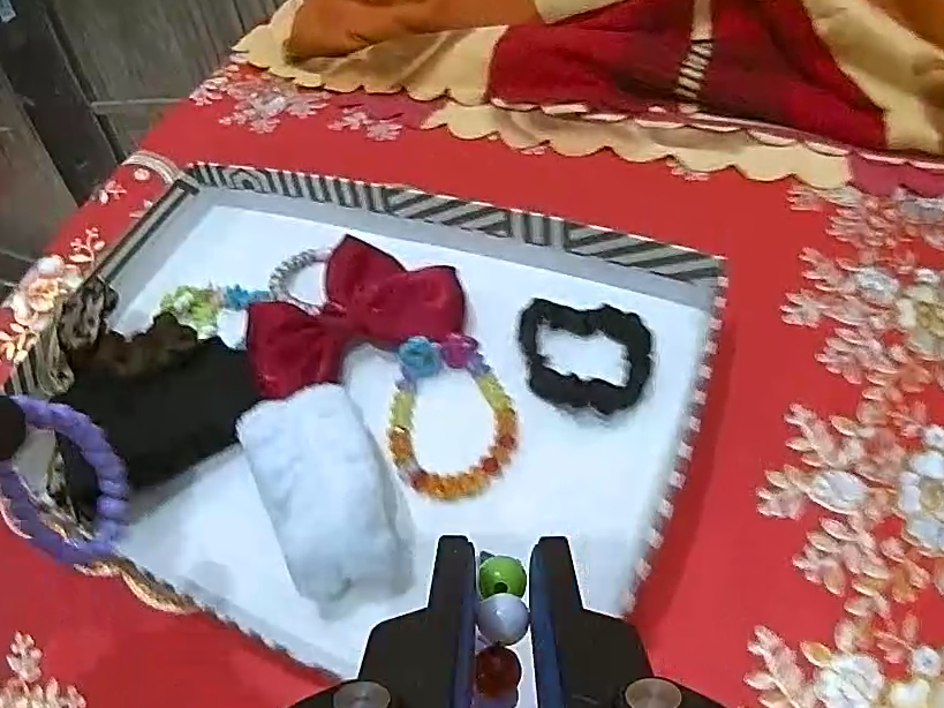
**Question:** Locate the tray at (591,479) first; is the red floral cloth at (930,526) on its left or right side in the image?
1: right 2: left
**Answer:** 1: right

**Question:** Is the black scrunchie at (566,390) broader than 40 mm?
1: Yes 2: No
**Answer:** 1: Yes

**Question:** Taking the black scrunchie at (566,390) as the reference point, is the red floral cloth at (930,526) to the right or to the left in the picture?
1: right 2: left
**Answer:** 1: right

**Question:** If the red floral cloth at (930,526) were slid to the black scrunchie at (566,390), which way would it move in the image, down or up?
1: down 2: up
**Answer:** 2: up

